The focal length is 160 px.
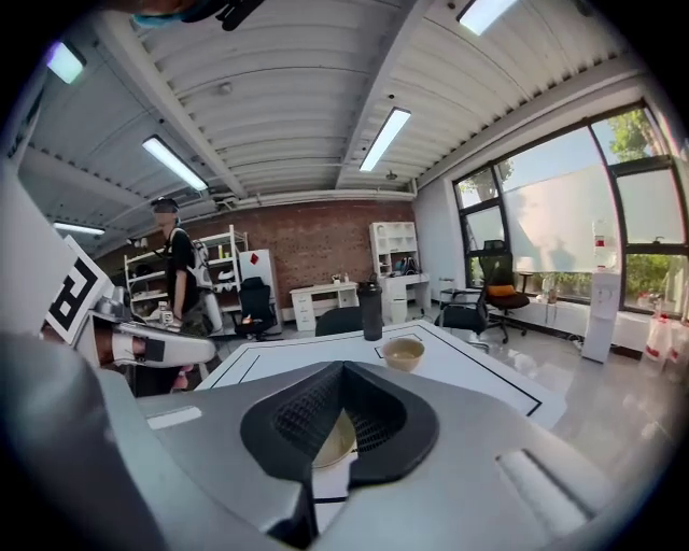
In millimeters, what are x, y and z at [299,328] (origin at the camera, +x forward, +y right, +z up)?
(2812, -821, -886)

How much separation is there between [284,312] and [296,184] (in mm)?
2671

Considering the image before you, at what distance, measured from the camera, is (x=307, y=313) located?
9.256 ft

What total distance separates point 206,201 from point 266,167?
1286mm

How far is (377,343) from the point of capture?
0.531 m

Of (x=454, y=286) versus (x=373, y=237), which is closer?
(x=454, y=286)

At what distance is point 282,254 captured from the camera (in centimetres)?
315.8

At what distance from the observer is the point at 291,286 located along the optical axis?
10.584 ft

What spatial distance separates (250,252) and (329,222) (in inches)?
66.99

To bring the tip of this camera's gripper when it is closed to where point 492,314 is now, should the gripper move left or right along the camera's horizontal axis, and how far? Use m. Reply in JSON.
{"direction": "right", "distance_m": 2.282}

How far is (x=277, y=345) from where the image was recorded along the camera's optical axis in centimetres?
58.2

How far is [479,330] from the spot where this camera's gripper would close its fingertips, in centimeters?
162.3

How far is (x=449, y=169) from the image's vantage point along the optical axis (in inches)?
93.64

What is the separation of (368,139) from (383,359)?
2727mm

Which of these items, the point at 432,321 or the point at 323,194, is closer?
the point at 432,321

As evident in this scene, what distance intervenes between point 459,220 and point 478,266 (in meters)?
0.969

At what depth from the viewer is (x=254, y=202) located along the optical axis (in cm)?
268.7

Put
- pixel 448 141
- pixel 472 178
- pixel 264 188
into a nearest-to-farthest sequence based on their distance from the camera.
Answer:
pixel 448 141, pixel 472 178, pixel 264 188

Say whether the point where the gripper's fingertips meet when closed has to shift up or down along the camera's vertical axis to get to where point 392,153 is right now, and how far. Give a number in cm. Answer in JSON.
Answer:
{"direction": "up", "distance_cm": 218.9}

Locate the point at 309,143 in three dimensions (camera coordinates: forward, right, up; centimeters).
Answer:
(189.1, -51.0, 194.7)

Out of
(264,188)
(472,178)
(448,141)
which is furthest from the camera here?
(264,188)

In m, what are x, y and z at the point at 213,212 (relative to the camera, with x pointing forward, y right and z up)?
(2.650, -2.694, 1.382)

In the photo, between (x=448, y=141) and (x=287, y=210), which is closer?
(x=448, y=141)

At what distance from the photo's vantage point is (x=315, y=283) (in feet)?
10.929

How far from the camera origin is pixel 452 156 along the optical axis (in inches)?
83.17

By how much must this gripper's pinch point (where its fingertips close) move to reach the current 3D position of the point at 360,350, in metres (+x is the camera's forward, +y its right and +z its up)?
(0.397, 0.055, -0.177)

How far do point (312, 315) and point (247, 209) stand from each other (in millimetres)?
2576
